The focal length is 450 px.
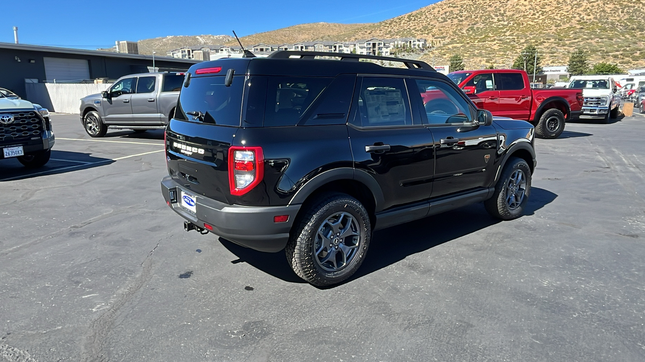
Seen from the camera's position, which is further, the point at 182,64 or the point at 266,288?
the point at 182,64

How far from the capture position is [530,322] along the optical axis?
126 inches

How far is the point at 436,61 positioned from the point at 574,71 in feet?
61.1

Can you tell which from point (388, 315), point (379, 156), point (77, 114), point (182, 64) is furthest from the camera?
point (182, 64)

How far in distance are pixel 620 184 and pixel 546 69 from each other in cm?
4925

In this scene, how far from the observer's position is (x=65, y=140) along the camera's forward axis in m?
13.2

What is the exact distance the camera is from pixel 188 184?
12.9 feet

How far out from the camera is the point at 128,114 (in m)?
13.2

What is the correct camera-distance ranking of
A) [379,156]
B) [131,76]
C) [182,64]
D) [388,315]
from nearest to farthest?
[388,315] → [379,156] → [131,76] → [182,64]

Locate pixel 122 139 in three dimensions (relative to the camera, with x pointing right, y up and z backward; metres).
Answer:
(-6.08, 1.27, -13.50)

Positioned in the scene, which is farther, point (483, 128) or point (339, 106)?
point (483, 128)

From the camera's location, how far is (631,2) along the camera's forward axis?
63647 mm

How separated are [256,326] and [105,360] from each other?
0.96m

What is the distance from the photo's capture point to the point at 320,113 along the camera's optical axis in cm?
366

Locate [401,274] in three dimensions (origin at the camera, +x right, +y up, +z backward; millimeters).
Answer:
(701, -837, -3995)

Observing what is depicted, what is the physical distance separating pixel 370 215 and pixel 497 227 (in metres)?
2.07

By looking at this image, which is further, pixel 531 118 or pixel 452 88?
pixel 531 118

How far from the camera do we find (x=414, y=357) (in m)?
2.79

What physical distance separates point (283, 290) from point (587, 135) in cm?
1450

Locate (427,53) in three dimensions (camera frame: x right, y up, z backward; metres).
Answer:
(15.51, 18.97, -66.46)

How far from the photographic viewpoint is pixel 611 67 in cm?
4501

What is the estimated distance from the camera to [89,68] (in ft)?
96.8

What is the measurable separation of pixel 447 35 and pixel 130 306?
77.7 meters
